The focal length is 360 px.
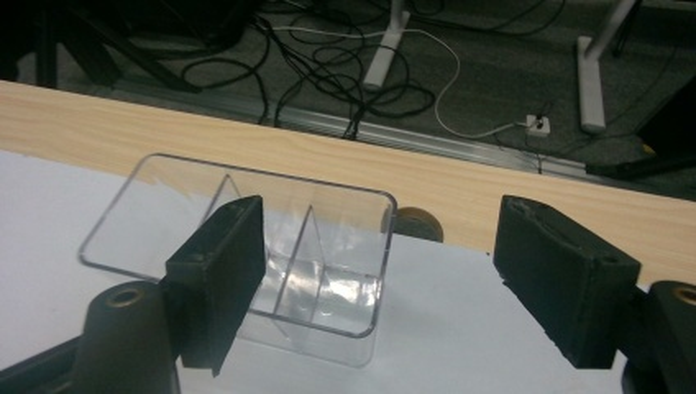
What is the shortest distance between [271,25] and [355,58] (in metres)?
0.42

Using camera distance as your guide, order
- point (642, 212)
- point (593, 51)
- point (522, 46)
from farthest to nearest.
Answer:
point (522, 46), point (593, 51), point (642, 212)

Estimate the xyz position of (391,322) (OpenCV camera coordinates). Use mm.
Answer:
(28, 81, 228)

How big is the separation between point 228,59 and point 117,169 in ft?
3.86

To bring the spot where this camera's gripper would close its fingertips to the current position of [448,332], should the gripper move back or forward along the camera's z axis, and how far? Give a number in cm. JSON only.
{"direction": "forward", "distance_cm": 11.1}

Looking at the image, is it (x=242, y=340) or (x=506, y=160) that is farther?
(x=506, y=160)

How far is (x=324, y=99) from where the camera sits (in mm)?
1215

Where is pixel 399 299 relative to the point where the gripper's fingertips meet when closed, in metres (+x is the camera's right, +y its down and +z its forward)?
(0.026, 0.062, 0.124)

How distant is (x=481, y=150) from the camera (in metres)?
1.06

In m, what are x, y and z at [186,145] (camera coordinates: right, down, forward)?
(-0.154, -0.049, 0.340)

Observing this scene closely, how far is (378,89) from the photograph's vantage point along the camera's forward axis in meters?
1.23

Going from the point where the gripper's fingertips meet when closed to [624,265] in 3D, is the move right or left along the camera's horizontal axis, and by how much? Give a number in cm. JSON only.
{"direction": "right", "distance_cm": 4.1}

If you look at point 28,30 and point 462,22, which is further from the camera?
point 462,22

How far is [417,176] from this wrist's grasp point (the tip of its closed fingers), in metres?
0.21

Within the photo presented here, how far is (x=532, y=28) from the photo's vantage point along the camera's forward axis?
139.5cm

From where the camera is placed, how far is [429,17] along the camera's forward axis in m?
1.47

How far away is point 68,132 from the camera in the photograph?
0.35 meters

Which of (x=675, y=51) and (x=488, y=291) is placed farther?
(x=675, y=51)

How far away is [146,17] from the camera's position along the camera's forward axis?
4.090 ft

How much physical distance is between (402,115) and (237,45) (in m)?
0.75

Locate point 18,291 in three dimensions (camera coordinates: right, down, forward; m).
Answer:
(-0.233, 0.067, 0.252)

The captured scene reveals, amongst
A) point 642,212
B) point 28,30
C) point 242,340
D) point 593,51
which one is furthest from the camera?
point 593,51

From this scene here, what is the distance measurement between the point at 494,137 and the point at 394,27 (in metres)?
0.61

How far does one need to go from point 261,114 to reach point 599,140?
106.2cm

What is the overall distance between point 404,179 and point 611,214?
0.17m

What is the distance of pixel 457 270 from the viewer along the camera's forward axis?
0.24 metres

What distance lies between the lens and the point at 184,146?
13.33 inches
